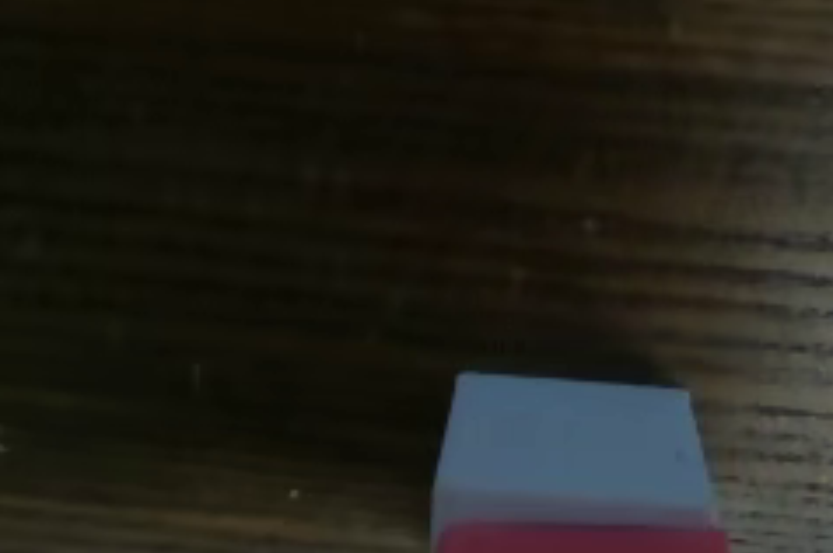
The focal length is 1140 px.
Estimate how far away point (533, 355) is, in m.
0.12
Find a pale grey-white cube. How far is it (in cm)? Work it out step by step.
Pixel: (572, 453)
Edge pixels: (443, 457), (698, 447)
Size in the image = sqrt((698 - 443)^2 + (457 - 447)^2) = 255 px
Physical size: about 2.6 cm
Depth = focal length * physical size / size in the image = 1140 * 2.6 / 255 = 11.6 cm
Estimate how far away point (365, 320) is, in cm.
12.3
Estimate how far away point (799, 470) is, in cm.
12.9
